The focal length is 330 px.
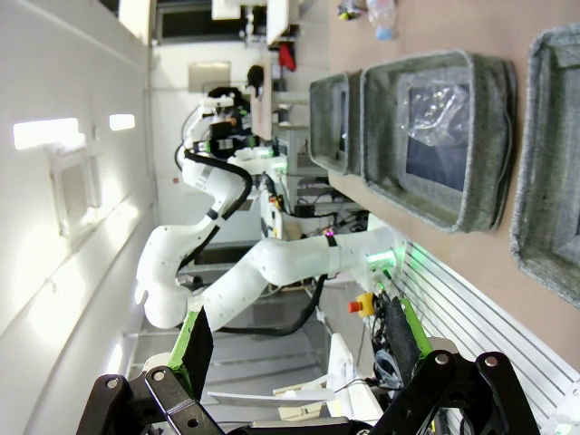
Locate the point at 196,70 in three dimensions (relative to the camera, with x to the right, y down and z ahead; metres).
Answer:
(-1.577, -2.642, 5.106)

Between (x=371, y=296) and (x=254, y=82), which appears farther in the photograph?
(x=254, y=82)

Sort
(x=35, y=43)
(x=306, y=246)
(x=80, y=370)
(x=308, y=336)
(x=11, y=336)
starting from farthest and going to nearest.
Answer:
(x=308, y=336) → (x=80, y=370) → (x=35, y=43) → (x=11, y=336) → (x=306, y=246)

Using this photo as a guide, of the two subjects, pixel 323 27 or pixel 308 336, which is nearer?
pixel 323 27

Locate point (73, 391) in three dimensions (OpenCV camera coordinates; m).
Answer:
(-1.745, 1.351, 2.058)

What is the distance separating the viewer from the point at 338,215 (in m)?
2.658

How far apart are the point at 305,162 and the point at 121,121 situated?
294.4cm

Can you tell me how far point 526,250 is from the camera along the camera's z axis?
26.2 cm

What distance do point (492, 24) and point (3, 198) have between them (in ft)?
7.825

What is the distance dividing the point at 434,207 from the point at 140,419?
47.5 cm

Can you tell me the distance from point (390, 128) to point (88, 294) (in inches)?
120.46

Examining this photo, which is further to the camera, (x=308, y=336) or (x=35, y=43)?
(x=308, y=336)

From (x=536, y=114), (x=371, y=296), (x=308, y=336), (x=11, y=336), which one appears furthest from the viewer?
(x=308, y=336)

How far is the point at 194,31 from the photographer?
493.5cm

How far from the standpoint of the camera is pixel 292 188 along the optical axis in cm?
234.6

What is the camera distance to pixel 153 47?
192.60 inches

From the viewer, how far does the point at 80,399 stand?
2.123m

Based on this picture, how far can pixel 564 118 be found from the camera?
0.776 ft

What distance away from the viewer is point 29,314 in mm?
1708

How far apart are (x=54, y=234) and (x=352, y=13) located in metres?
2.591

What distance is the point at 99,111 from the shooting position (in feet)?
10.281

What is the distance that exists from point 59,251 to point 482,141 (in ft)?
9.352

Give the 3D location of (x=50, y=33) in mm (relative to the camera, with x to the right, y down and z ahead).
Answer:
(-1928, -1548, 1854)
